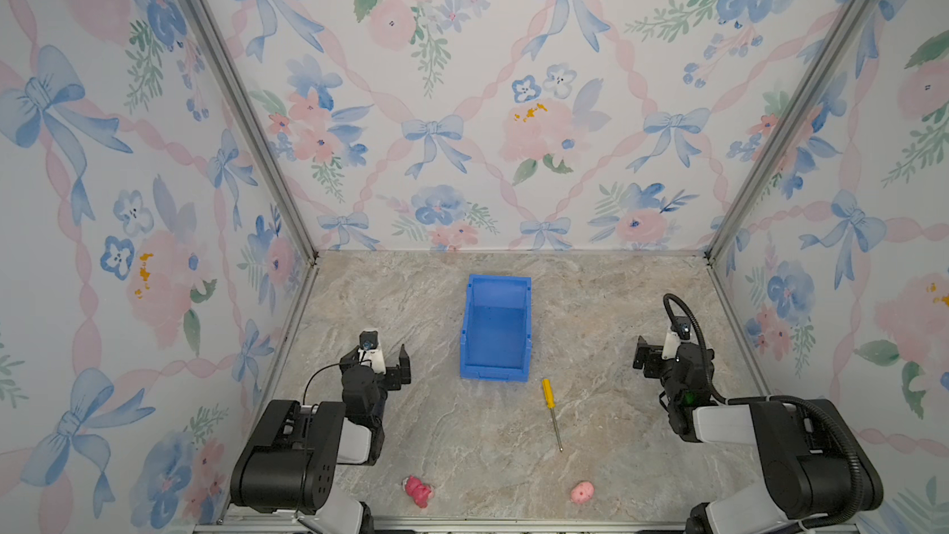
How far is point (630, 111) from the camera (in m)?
0.938
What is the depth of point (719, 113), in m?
0.935
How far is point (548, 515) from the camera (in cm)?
79.9
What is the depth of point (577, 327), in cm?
106.7
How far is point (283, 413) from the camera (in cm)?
51.5
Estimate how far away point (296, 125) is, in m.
0.959
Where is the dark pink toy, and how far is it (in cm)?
(421, 493), 79.0 cm
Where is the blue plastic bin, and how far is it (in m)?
(497, 328), 1.072 m
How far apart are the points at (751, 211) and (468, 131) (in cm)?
75.7
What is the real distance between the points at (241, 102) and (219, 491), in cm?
80.5
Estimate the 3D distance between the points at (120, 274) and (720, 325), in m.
1.212
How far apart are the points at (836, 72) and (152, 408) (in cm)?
137.2
